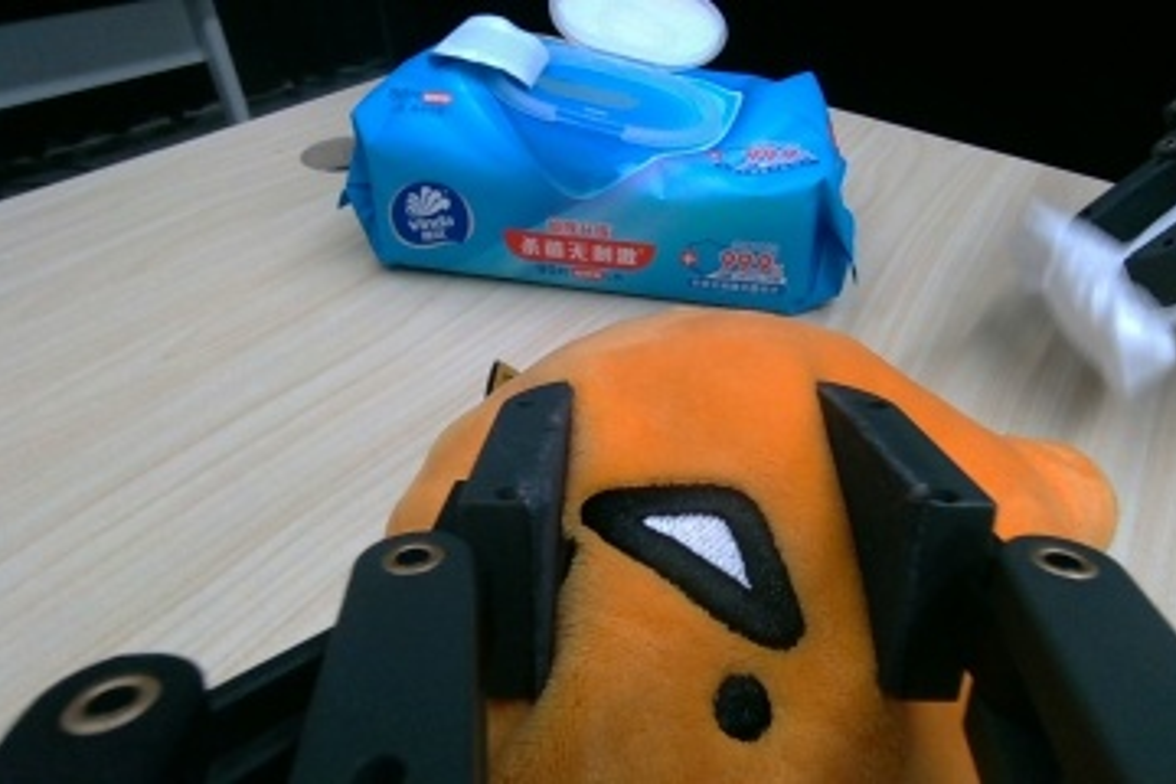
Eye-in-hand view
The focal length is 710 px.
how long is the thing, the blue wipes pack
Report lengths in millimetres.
187
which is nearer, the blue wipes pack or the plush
plush
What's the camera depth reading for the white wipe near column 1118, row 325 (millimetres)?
219
